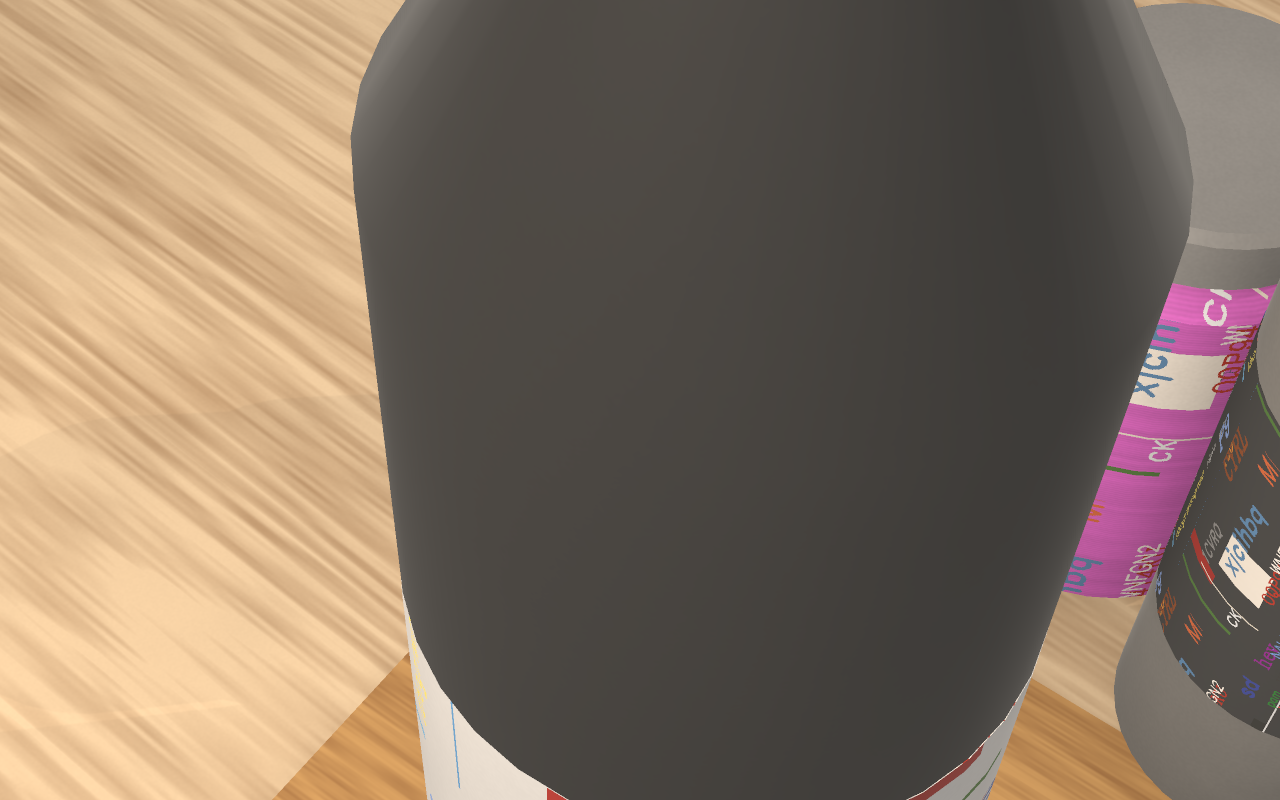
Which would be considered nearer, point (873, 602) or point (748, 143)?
point (748, 143)

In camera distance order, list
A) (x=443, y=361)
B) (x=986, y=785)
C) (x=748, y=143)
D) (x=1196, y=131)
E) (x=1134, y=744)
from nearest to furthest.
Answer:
(x=748, y=143) → (x=443, y=361) → (x=986, y=785) → (x=1196, y=131) → (x=1134, y=744)

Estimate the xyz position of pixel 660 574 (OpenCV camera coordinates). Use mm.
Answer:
(2, 17, 206)

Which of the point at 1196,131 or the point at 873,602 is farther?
the point at 1196,131

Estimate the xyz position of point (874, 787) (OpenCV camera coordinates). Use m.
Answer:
(0.028, 0.046, 0.247)

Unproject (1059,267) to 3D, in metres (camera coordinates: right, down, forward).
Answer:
(0.039, -0.012, 0.190)

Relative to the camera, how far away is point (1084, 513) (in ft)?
0.76

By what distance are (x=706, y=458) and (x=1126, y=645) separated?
0.27 metres

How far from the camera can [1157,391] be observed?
39.3 centimetres

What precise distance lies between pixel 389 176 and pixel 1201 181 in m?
0.21

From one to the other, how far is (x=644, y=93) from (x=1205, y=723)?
0.872 feet

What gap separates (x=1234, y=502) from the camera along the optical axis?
0.36m

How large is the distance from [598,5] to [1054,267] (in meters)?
0.05

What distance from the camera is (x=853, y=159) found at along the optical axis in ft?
0.58

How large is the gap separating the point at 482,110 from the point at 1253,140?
0.748 ft

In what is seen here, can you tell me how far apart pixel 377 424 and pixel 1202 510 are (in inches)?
7.69

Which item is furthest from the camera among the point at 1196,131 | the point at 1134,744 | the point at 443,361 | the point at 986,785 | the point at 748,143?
the point at 1134,744

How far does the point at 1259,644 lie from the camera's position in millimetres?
375

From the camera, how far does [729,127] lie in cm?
17.6

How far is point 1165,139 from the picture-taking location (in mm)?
205

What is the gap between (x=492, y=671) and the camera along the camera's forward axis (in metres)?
0.24

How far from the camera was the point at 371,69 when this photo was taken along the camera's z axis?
0.22 m
